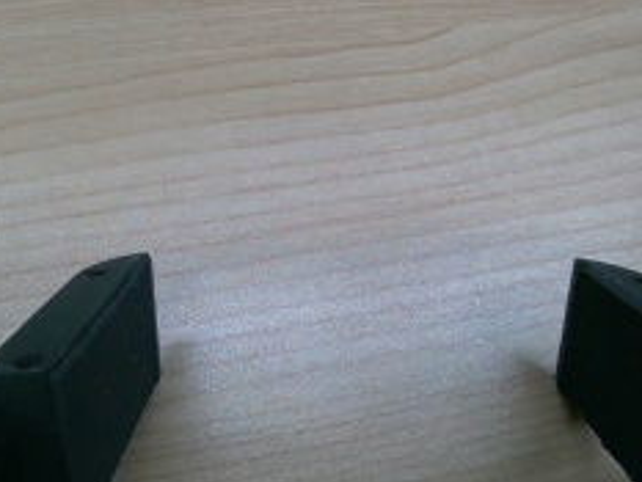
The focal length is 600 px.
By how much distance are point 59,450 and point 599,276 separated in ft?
0.240

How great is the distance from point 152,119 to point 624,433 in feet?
0.363

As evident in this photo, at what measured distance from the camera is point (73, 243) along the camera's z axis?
0.392 ft

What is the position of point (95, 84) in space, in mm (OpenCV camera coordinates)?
(-53, -37, 141)

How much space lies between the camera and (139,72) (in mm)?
143

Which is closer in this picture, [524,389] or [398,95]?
[524,389]

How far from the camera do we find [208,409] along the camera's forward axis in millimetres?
104

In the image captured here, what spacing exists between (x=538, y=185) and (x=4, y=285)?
11.2 centimetres

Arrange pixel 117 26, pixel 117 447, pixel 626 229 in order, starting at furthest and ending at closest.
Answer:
1. pixel 117 26
2. pixel 626 229
3. pixel 117 447

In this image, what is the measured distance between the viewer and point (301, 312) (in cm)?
11.4

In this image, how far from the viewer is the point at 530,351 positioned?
0.112 metres

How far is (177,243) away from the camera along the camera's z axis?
12.1 cm

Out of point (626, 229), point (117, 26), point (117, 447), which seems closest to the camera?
point (117, 447)

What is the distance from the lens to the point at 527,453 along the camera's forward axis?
10.2 cm

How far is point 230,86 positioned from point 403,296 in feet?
0.214

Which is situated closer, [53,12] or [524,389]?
[524,389]

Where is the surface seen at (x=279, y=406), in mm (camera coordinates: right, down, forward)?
(-7, 29, 105)

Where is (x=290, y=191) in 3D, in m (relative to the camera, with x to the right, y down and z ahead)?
(-0.007, -0.010, 0.128)

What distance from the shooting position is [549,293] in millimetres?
118

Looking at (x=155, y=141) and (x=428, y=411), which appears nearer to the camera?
(x=428, y=411)

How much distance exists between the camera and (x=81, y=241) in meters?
0.120

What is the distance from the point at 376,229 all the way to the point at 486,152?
0.107ft

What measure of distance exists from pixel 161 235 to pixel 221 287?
0.058 ft
